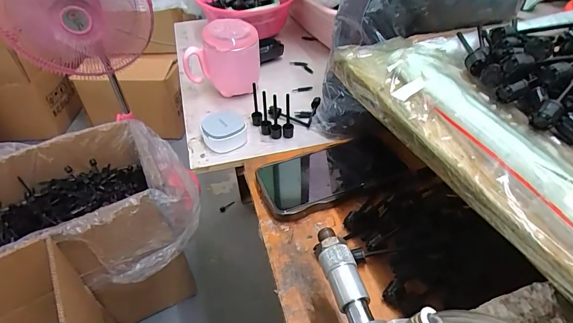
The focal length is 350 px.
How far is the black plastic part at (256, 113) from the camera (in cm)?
47.5
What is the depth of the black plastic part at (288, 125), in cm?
45.6
